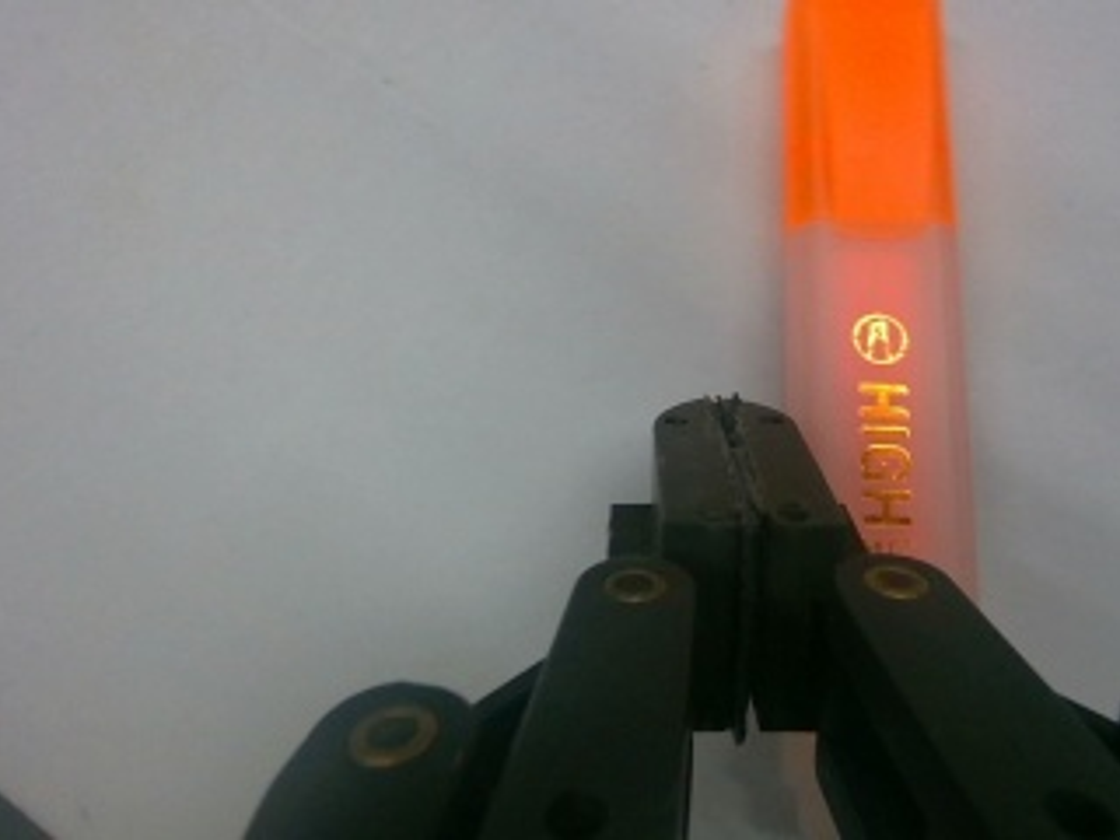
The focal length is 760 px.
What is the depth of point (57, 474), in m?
0.137
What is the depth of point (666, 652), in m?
0.062
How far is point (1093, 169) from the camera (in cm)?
14.4
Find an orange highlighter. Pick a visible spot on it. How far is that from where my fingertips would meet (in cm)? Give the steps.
Where the fingertips would meet: at (709, 463), depth ≈ 11.2 cm
Orange highlighter: at (876, 365), depth ≈ 12.1 cm
Forward = object depth − fingertip depth = 12.1 − 11.2 = 0.9 cm
Right of the fingertips ≈ 2.7 cm
Down from the fingertips ≈ -1.5 cm
Straight-line distance = √(forward² + right² + down²) = √(0.9² + 2.7² + (-1.5)²) = 3.2 cm
